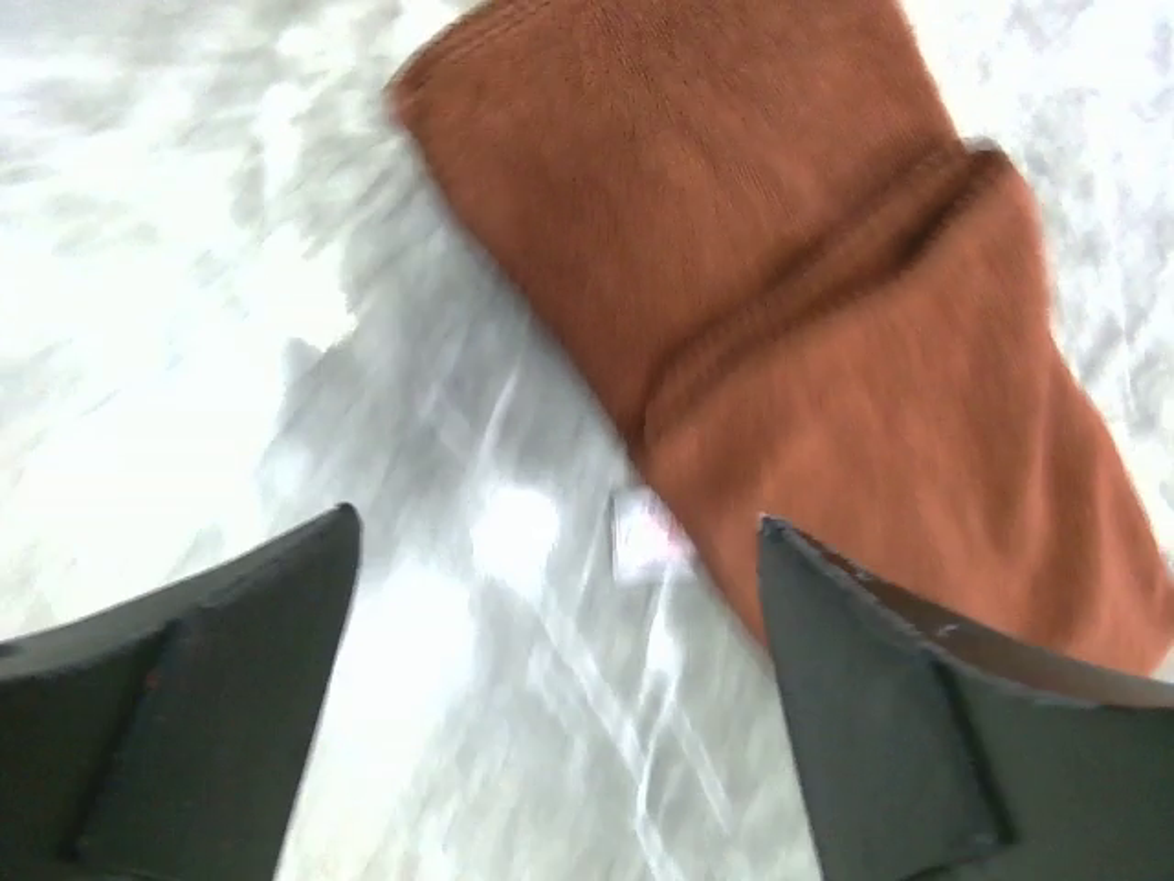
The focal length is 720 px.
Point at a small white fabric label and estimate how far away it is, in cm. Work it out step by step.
Pixel: (650, 546)
Edge pixels: (653, 492), (653, 582)
Span in pixels = 582 - 492 = 90 px
Real span: about 3.2 cm
Distance = focal length * real span / span in pixels = 720 * 3.2 / 90 = 25.6 cm
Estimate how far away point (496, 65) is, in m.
0.201
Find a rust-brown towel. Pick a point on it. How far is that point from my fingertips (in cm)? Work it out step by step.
Where the fingertips would meet: at (555, 530), depth: about 14.9 cm
Rust-brown towel: at (730, 193), depth: about 22.8 cm
Ahead = object depth - fingertip depth = 22.8 - 14.9 = 7.9 cm
Right of the fingertips: about 5.3 cm
Down from the fingertips: about -9.8 cm
Straight-line distance = sqrt(ahead^2 + right^2 + down^2) = sqrt(7.9^2 + 5.3^2 + (-9.8)^2) = 13.7 cm
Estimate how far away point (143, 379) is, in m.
0.198
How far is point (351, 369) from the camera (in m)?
0.211
